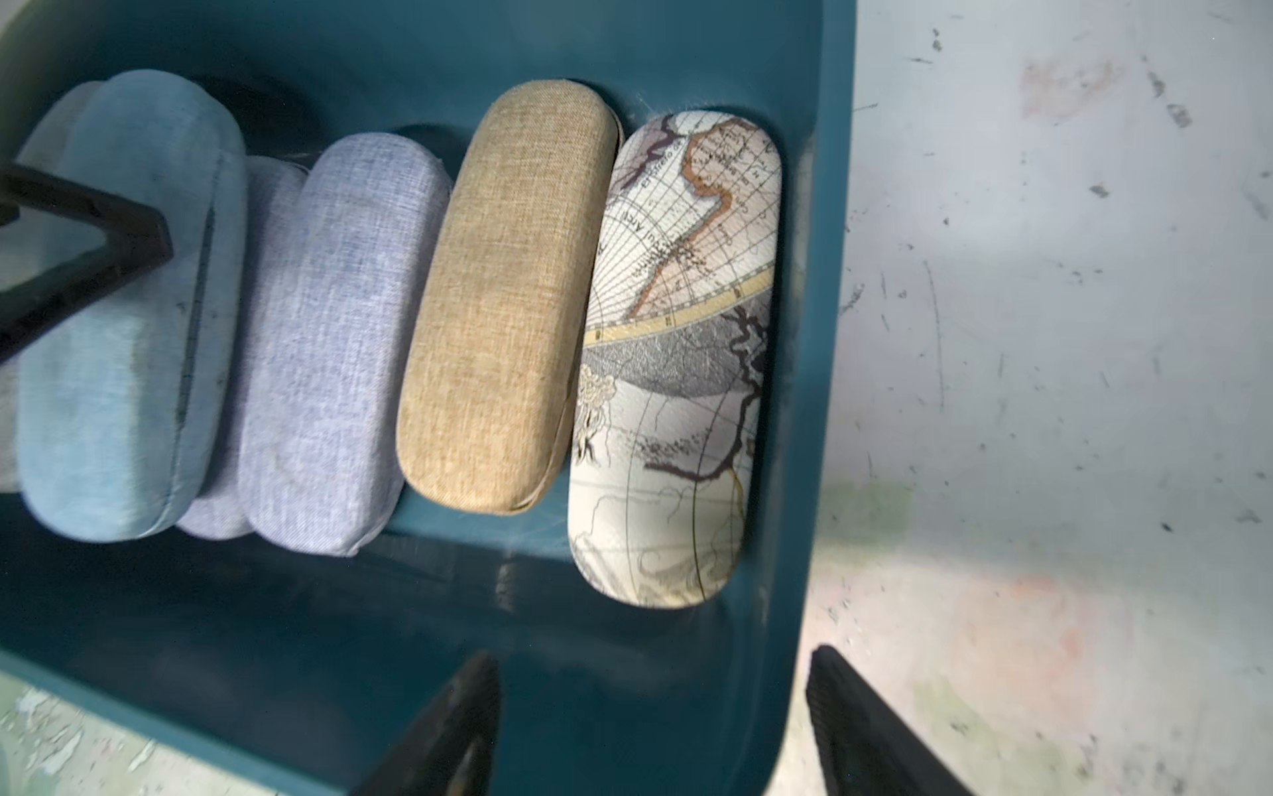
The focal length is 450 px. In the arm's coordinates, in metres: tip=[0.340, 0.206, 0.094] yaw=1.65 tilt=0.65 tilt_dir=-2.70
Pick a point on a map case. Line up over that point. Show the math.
Map case: pixel (681, 359)
Where the gripper would land: (679, 602)
Gap right in the image ≈ 0.003 m
Gap up in the image ≈ 0.072 m
Image right, in the arm's axes = (cos(yaw), sin(yaw)) = (cos(1.65), sin(1.65)) = (-0.079, 0.997)
Image up, in the arm's axes = (-sin(yaw), cos(yaw)) = (-0.997, -0.079)
Move = gap right · image right + gap up · image up = 0.003 · (-0.079, 0.997) + 0.072 · (-0.997, -0.079) = (-0.072, -0.003) m
Goal = tip + move = (0.340, 0.206) + (-0.072, -0.003) = (0.268, 0.203) m
Distance to move = √((-0.072)² + (-0.003)²) = 0.072 m
Lined up before the move (within 0.02 m)? 0.072 ≥ 0.02, so no
